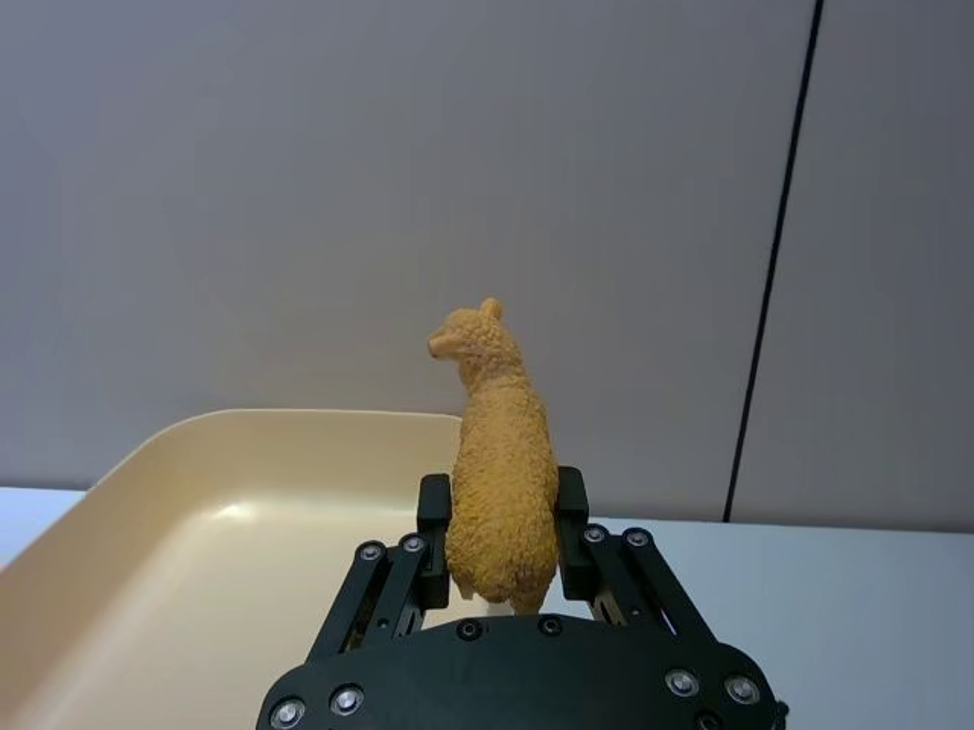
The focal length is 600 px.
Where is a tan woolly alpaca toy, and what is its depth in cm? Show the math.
Location: (501, 458)
Edge pixels: (454, 460), (554, 452)
Size in pixels = √((554 − 454)² + (460 − 452)²) = 100 px
Real size ≈ 2.8 cm
Depth = focal length × real size / size in pixels = 600 × 2.8 / 100 = 16.8 cm
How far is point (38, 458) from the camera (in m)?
0.480
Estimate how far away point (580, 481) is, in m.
0.167
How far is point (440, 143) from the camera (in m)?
0.323
